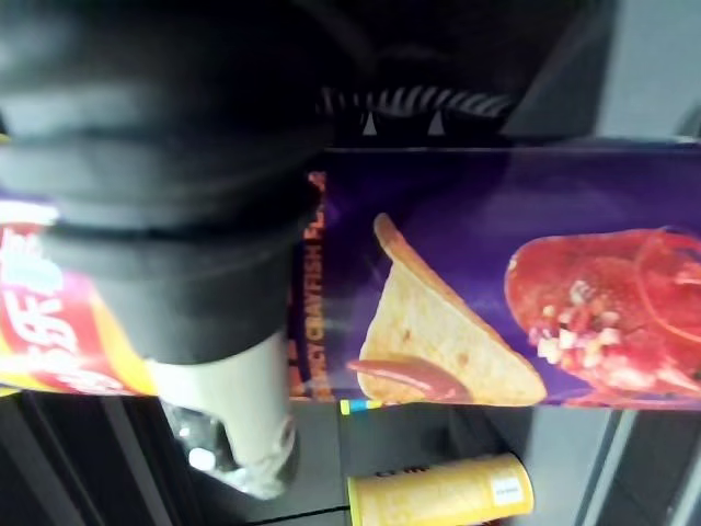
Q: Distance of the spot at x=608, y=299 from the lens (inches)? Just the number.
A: 2.7
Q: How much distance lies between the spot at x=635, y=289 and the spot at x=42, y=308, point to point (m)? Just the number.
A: 0.127
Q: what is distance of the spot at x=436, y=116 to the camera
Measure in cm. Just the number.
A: 9.8
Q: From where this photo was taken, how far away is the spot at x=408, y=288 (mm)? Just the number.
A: 72
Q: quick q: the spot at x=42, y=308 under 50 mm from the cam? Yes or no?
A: no
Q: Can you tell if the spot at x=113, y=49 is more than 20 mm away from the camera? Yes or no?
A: yes
